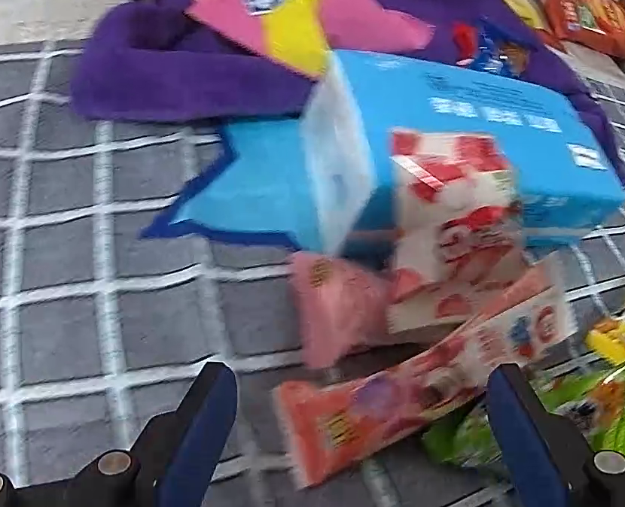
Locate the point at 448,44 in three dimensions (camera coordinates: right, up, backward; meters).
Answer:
(0.111, 0.177, -0.350)

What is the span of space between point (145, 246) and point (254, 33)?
0.120m

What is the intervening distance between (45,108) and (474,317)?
0.228 m

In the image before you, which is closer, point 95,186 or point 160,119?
point 95,186

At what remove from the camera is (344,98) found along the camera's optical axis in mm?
186

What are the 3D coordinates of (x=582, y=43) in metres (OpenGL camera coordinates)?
(0.351, 0.283, -0.493)

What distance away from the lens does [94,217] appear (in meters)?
0.186

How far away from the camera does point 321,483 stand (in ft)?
0.479

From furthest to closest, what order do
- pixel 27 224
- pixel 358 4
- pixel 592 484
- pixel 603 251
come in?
pixel 603 251 → pixel 358 4 → pixel 27 224 → pixel 592 484

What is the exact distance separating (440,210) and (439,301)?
1.30 inches

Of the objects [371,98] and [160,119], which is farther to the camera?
[160,119]

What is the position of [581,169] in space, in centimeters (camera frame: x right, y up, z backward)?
(13.4, 4.3, -20.2)

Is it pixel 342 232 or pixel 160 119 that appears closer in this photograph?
pixel 342 232

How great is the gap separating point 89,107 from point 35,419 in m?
0.152

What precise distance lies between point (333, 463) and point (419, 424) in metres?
0.033

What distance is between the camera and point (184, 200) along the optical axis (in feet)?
0.660

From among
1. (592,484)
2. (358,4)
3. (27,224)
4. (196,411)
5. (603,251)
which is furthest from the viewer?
(603,251)

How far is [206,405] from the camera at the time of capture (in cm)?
9.7

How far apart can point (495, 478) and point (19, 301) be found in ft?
0.650

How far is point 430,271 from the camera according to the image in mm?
158

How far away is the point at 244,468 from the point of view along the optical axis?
143 millimetres

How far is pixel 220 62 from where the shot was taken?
208 mm

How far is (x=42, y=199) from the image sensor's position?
0.183 m
